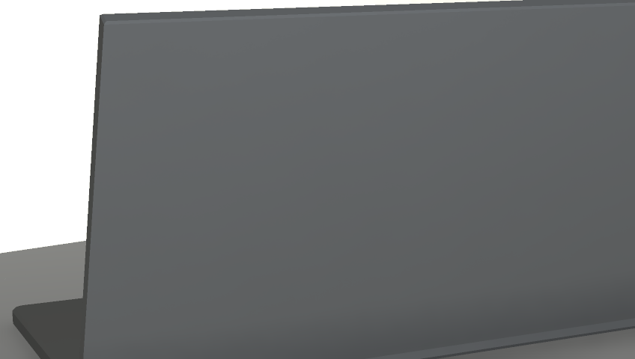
Pick the nearer of the spot at (275, 7) and the spot at (594, 236).
Answer: the spot at (594, 236)
Need to know the nearer one: the spot at (490, 111) or the spot at (87, 159).
Answer: the spot at (490, 111)
Now find how far the spot at (309, 13) is from the spot at (594, 236).
Answer: ~23.8 centimeters
